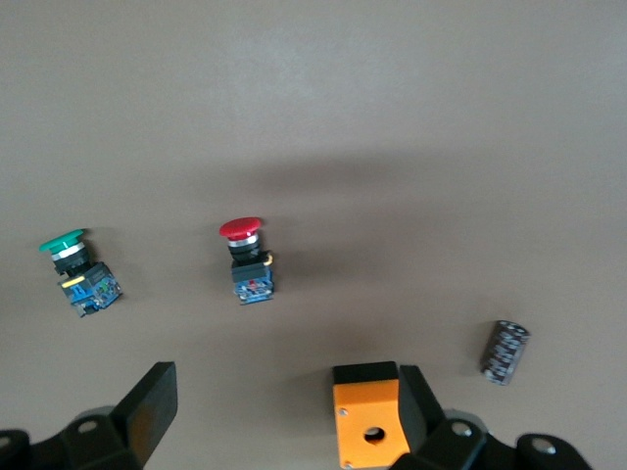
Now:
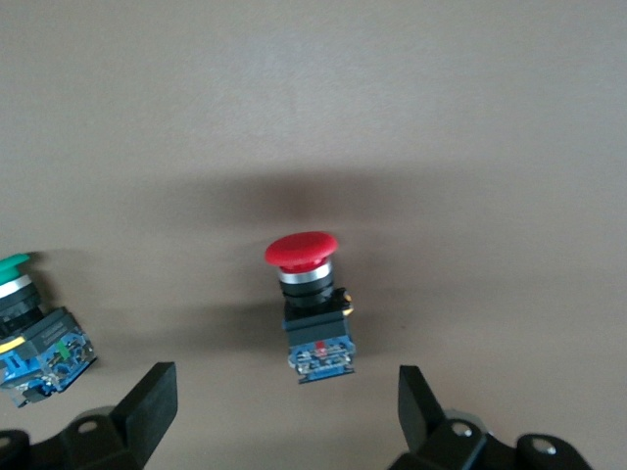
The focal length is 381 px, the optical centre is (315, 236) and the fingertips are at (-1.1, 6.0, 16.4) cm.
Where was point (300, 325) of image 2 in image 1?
[239, 270]
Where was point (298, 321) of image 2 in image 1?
[237, 268]
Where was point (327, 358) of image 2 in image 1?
[256, 290]
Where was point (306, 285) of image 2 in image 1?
[242, 247]
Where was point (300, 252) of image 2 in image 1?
[239, 228]
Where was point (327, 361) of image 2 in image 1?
[256, 292]
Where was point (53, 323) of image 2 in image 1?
[97, 270]
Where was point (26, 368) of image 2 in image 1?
[85, 294]
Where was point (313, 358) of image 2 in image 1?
[248, 290]
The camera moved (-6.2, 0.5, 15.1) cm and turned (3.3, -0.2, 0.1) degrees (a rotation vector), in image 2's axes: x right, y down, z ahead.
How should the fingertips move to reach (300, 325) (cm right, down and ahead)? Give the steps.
Same point in image 1: (239, 270)
Lens distortion: small
Corrected for the turn = (239, 270) rotated by (-3.3, 0.2, -0.1) degrees = (240, 292)
Parallax in x = 240 - 300 = -60 px
Pixels from centre = 240 - 315 = -75 px
Depth = (focal length * move right - pixels from centre * move ahead) / parallax = (381 * (-6.2) - (-75) * 15.1) / (-60) = (-2362.2 - (-1132.5)) / (-60) = -1229.7 / (-60) = 20.5 cm
Right of the camera = (x - centre x) * depth / focal length = (300 - 315) * 20.5 / 381 = -0.8 cm
Down from the camera = (y - centre y) * depth / focal length = (325 - 236) * 20.5 / 381 = 4.8 cm
From the fingertips = (right, down, depth) - fingertips = (-0.8, 4.8, 20.5) - (-1.1, 6.0, 16.4) = (0.3, -1.2, 4.1) cm
If I closed now, would that point be between the fingertips? no
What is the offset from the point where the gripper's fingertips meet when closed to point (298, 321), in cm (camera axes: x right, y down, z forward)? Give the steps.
Same point in image 1: (237, 268)
Lens distortion: small
Corrected for the turn = (237, 268) rotated by (-3.3, 0.2, -0.1) degrees = (238, 290)
Parallax in x = 238 - 298 = -60 px
Pixels from centre = 238 - 315 = -77 px
Depth = (focal length * move right - pixels from centre * move ahead) / parallax = (381 * (-6.2) - (-77) * 15.1) / (-60) = (-2362.2 - (-1162.7)) / (-60) = -1199.5 / (-60) = 20.0 cm
Right of the camera = (x - centre x) * depth / focal length = (298 - 315) * 20.0 / 381 = -0.9 cm
Down from the camera = (y - centre y) * depth / focal length = (321 - 236) * 20.0 / 381 = 4.5 cm
From the fingertips = (right, down, depth) - fingertips = (-0.9, 4.5, 20.0) - (-1.1, 6.0, 16.4) = (0.2, -1.5, 3.6) cm
If I closed now, would that point be between the fingertips? no
